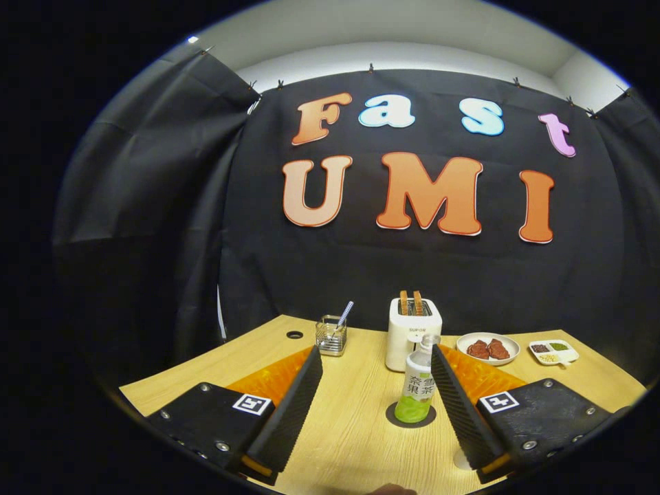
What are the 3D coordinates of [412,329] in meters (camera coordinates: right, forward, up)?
(0.157, 0.398, -0.188)

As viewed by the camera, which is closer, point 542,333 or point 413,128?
point 542,333

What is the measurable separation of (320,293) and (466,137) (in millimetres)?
864

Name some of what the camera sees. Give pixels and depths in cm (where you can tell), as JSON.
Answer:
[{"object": "wooden table", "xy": [357, 426]}, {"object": "dark round coaster", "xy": [392, 418], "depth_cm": 24.4}]

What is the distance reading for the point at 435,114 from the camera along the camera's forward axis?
67.1 centimetres

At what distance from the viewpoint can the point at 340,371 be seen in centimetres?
41.1

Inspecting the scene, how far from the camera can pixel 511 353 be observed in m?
0.383

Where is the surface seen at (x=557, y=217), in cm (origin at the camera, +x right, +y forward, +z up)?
(79.3, 48.8, 14.1)

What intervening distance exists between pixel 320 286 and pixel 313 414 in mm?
566

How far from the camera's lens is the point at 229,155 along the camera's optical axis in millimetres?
954

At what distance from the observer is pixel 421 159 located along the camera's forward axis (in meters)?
0.679

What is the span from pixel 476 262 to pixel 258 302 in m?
0.871

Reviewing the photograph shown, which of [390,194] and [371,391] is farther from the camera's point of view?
[390,194]

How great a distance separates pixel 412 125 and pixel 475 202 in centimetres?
41.9

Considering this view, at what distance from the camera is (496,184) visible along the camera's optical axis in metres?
0.582

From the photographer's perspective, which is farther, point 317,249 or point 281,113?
point 281,113

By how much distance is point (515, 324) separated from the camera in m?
0.542

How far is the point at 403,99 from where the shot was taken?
72.6 centimetres
